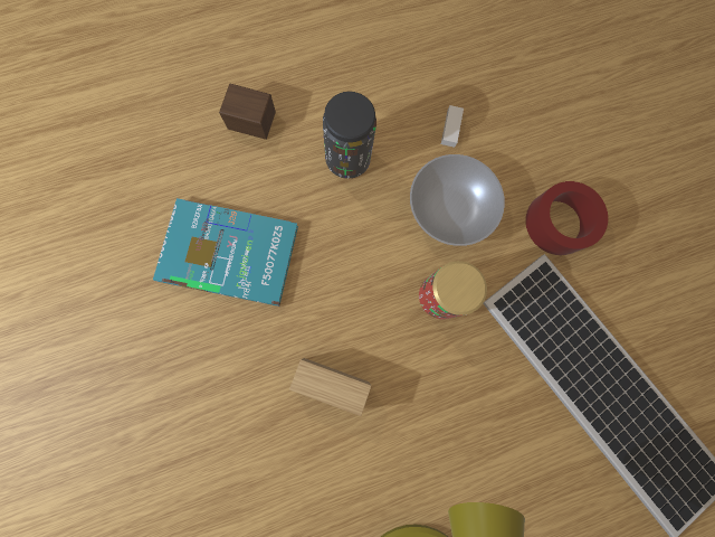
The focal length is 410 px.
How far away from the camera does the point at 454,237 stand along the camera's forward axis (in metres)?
0.67

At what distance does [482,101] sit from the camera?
2.391ft

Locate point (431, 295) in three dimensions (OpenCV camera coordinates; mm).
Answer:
(102, 38, 572)

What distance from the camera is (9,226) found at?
0.66m

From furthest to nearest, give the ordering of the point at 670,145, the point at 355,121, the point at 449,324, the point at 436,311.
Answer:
1. the point at 670,145
2. the point at 449,324
3. the point at 436,311
4. the point at 355,121

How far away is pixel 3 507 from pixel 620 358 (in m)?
0.93

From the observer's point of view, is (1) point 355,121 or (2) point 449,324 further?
(2) point 449,324

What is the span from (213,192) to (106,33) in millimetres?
352

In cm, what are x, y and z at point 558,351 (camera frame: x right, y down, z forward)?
(31.0, 12.9, 64.1)

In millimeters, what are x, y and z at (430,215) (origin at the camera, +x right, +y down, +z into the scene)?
(121, -87, 683)

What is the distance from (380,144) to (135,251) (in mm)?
434

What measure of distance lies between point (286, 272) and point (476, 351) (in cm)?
32.5

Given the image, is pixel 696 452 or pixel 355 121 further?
pixel 696 452

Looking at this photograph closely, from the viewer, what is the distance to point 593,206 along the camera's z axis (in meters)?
0.65

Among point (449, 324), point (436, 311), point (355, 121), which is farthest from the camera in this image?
point (449, 324)

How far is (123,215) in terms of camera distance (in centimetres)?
66.6

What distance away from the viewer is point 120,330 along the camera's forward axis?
0.64 m

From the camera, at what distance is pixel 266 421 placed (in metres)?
0.62

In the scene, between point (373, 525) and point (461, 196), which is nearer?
point (373, 525)

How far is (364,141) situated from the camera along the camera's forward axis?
57.6cm

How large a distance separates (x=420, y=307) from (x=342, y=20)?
1.735 feet

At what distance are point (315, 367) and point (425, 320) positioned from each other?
0.629 feet

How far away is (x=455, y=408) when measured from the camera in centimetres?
63.6
